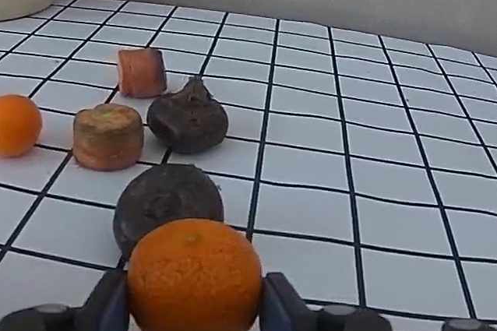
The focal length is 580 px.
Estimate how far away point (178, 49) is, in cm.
43.4
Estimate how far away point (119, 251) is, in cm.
22.9
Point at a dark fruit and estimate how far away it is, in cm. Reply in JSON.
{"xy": [168, 194], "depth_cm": 21.8}
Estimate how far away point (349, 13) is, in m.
0.536
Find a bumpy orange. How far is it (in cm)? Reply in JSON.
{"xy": [8, 127], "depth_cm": 27.1}
